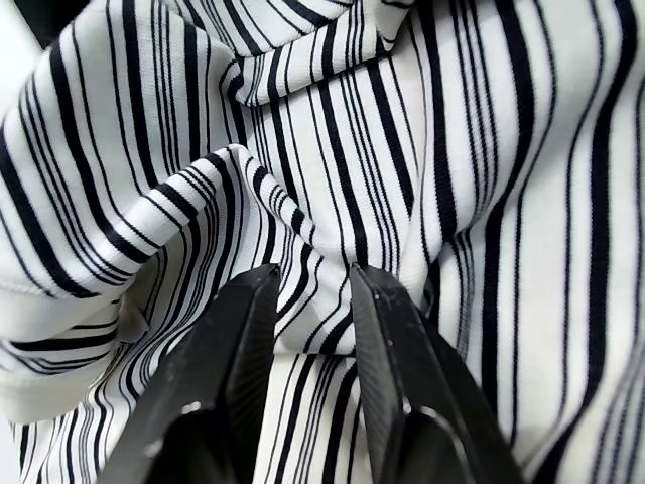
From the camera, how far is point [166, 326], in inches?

5.5 in.

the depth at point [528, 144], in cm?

7.7 cm.

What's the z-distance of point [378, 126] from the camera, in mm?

106 mm.

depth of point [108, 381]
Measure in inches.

5.7 in.

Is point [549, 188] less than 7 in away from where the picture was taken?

Yes.

